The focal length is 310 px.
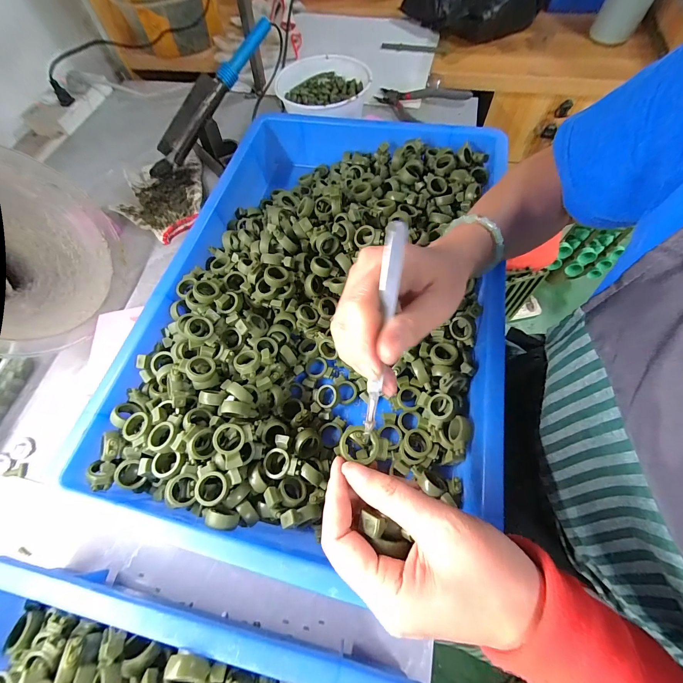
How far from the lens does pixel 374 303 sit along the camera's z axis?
0.17 metres

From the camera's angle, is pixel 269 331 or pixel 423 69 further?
pixel 423 69

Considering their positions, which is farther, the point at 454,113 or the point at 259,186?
the point at 454,113

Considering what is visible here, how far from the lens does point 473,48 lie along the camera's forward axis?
0.66 metres

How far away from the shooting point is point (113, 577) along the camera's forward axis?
29.1cm

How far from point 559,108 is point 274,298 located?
2.472 ft

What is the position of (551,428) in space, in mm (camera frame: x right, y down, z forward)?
(182, 75, 264)

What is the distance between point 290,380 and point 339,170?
0.34 m

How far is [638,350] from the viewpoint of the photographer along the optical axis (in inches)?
7.31

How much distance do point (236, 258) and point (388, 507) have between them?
1.008ft

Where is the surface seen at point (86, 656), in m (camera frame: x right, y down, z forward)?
(-0.185, 0.228, 0.221)

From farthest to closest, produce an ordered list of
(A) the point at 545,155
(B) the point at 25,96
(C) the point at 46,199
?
(B) the point at 25,96
(C) the point at 46,199
(A) the point at 545,155

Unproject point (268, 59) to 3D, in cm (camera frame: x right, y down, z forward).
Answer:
(-17.0, -65.3, 70.6)

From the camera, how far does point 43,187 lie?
1.179ft

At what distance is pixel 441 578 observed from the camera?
6.06 inches

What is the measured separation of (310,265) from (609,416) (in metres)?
0.30

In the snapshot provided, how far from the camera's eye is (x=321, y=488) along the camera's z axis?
0.28 metres

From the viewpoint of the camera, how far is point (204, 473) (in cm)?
26.3

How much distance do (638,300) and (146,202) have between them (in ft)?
2.13

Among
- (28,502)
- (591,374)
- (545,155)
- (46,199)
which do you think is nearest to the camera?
(591,374)

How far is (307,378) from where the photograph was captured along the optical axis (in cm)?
35.4

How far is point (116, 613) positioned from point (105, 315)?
0.32 metres

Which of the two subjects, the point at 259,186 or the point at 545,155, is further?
the point at 259,186
